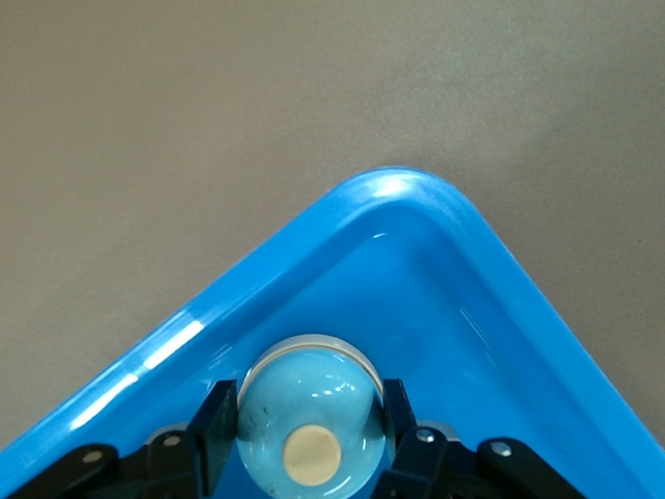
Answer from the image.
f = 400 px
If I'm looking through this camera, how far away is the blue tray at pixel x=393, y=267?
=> 17.9 centimetres
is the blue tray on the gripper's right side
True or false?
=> true
